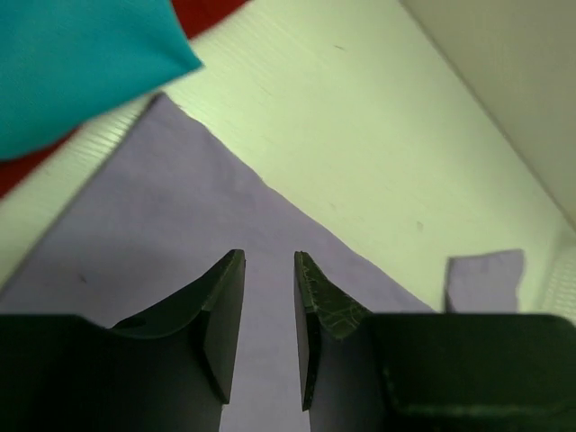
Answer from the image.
Input: the depth at the spot at pixel (x=284, y=154)? (in centimeters)
Output: 26.9 centimeters
Input: Pick the nearer of the spot at pixel (x=217, y=247) and the spot at pixel (x=423, y=80).
Output: the spot at pixel (x=217, y=247)
Input: Is the spot at pixel (x=369, y=144) or is the spot at pixel (x=150, y=238) the farther one from the camera?
Output: the spot at pixel (x=369, y=144)
Input: In this picture, how far from the camera is the spot at pixel (x=125, y=60)? (in centimeters)
Output: 15.2 centimeters
Input: In this picture, how far from the camera is the spot at pixel (x=199, y=14)? (in centimeters)
Output: 19.5 centimeters
